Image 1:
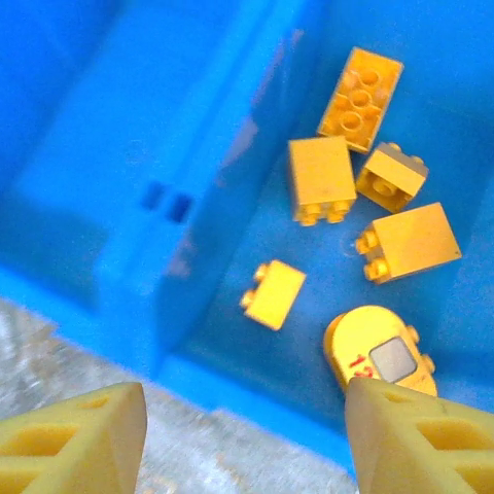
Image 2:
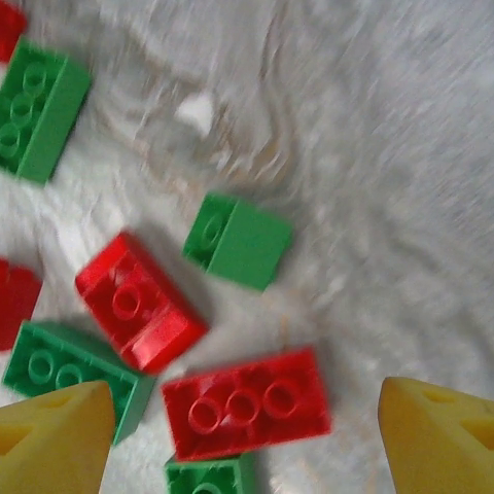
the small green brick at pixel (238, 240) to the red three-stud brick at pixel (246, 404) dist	2.6 in.
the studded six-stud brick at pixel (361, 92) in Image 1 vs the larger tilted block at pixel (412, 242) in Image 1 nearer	The larger tilted block.
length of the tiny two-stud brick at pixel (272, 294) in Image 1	1.3 in.
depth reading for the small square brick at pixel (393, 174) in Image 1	8.6 in.
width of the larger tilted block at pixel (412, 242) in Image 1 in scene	1.3 in.
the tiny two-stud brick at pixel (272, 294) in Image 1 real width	0.8 in.
